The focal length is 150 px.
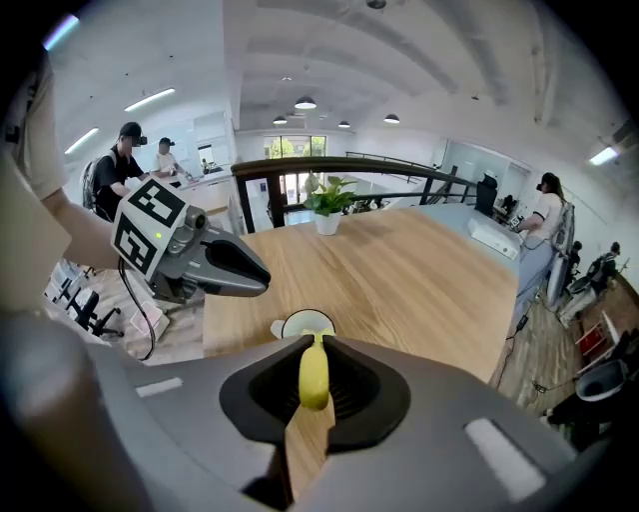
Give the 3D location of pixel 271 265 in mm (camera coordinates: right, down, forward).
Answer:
(-142, 18, 445)

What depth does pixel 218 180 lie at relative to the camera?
1.837m

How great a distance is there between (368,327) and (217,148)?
298.85 inches

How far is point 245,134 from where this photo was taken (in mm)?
4819

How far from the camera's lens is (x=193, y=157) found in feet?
9.946

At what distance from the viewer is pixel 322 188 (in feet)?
1.609

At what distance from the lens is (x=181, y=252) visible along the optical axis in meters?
0.130

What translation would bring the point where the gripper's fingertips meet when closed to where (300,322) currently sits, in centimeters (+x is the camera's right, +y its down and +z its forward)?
(-2.0, 4.2, 11.0)

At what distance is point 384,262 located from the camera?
46.7 centimetres

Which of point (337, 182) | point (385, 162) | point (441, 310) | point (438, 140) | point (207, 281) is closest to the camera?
point (207, 281)

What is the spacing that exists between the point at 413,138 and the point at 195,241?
6.682 metres

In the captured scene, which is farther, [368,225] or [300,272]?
[368,225]

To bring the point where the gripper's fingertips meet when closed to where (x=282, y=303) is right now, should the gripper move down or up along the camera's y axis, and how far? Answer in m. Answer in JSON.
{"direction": "down", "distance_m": 0.052}

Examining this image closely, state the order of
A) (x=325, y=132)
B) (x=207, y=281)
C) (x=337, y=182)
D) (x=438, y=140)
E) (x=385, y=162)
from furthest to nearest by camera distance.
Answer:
1. (x=325, y=132)
2. (x=438, y=140)
3. (x=385, y=162)
4. (x=337, y=182)
5. (x=207, y=281)

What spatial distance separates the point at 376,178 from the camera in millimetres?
5658

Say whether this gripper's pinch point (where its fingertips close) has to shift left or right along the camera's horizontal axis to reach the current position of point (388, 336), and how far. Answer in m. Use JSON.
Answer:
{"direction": "right", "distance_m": 0.158}

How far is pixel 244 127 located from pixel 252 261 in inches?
296.46

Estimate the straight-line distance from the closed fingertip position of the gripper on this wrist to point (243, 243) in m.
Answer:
0.167

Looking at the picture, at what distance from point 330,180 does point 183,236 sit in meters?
0.535

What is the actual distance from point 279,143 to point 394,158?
4818 millimetres

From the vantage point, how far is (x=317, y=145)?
5770 mm

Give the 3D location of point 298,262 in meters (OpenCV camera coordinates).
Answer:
(-0.061, 0.009, 0.458)

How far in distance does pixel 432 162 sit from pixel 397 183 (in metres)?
1.491

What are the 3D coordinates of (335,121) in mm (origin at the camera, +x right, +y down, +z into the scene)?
(787, -6020, 5193)

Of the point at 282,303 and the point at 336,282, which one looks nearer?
the point at 282,303

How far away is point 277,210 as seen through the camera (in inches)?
29.22
